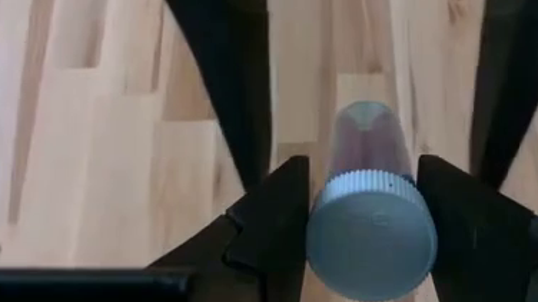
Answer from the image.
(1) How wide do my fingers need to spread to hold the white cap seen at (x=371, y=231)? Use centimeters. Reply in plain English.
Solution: The true width of the white cap seen at (x=371, y=231) is 2.4cm.
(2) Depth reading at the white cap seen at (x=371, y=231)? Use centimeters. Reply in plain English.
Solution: The white cap seen at (x=371, y=231) lies at roughly 8.8cm from the camera.
